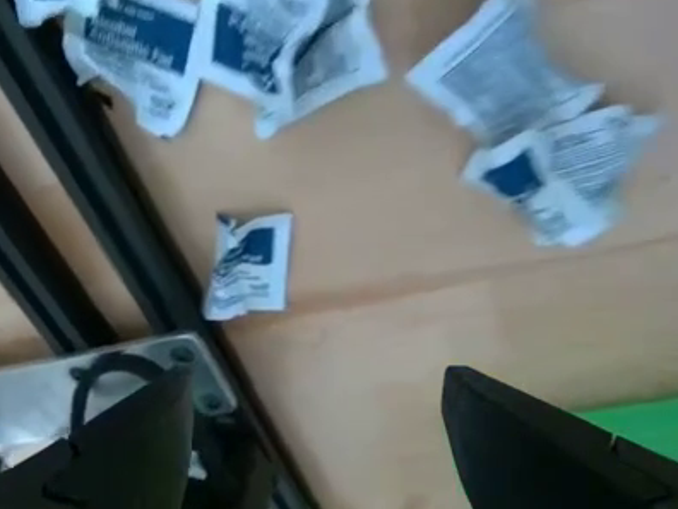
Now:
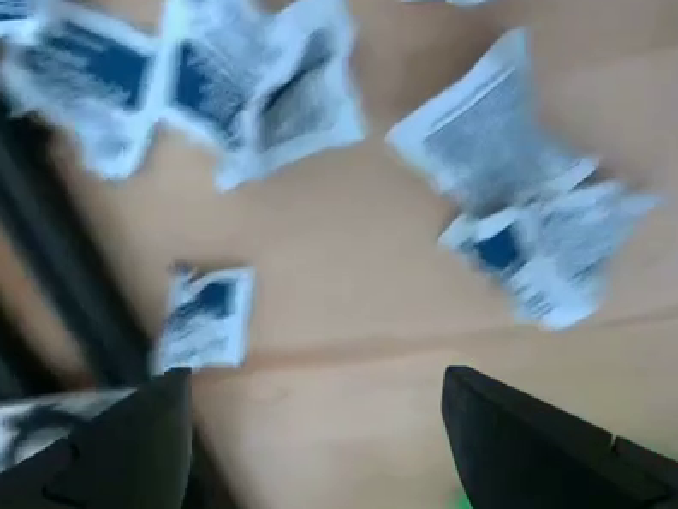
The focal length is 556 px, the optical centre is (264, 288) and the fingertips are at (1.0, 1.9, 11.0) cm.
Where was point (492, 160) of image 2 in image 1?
[504, 92]
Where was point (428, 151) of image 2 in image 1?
[446, 88]
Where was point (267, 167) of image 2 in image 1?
[301, 113]
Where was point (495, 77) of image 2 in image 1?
[501, 15]
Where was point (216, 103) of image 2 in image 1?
[255, 55]
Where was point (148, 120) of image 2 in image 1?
[190, 81]
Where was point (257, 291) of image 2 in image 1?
[294, 236]
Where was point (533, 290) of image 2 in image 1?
[550, 211]
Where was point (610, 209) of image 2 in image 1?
[619, 131]
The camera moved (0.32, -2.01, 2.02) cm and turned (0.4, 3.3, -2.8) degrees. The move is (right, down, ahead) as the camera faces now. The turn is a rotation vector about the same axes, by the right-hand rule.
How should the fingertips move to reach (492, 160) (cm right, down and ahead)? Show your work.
Match in image 1: (504, 92)
Lens distortion: small
Corrected for the turn = (504, 92) rotated by (-0.4, -3.3, 2.8) degrees = (475, 112)
Parallax in y = 112 − 160 = -48 px
Pixels from centre = 112 − 288 = -176 px
Depth = (focal length × move down − pixels from centre × move ahead) ÷ parallax = (556 × (-2.01) − (-176) × 2.02) ÷ (-48) = (-1117.56 − (-355.52)) ÷ (-48) = -762.04 ÷ (-48) = 15.9 cm
Right of the camera = (x − centre x) × depth ÷ focal length = (492 − 264) × 15.9 ÷ 556 = 6.5 cm
Down from the camera = (y − centre y) × depth ÷ focal length = (160 − 288) × 15.9 ÷ 556 = -3.7 cm
Offset = (right, down, depth) − fingertips = (6.5, -3.7, 15.9) − (1.0, 1.9, 11.0) = (5.5, -5.6, 4.9) cm
Between the fingers? no
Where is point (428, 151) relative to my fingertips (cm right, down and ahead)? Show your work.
Match in image 1: (446, 88)
Lens distortion: small
Corrected for the turn = (446, 88) rotated by (-0.4, -3.3, 2.8) degrees = (420, 104)
Parallax in y = 104 − 151 = -47 px
Pixels from centre = 104 − 288 = -184 px
Depth = (focal length × move down − pixels from centre × move ahead) ÷ parallax = (556 × (-2.01) − (-184) × 2.02) ÷ (-47) = (-1117.56 − (-371.68)) ÷ (-47) = -745.88 ÷ (-47) = 15.9 cm
Right of the camera = (x − centre x) × depth ÷ focal length = (428 − 264) × 15.9 ÷ 556 = 4.7 cm
Down from the camera = (y − centre y) × depth ÷ focal length = (151 − 288) × 15.9 ÷ 556 = -3.9 cm
Offset = (right, down, depth) − fingertips = (4.7, -3.9, 15.9) − (1.0, 1.9, 11.0) = (3.7, -5.8, 4.9) cm
Between the fingers? no
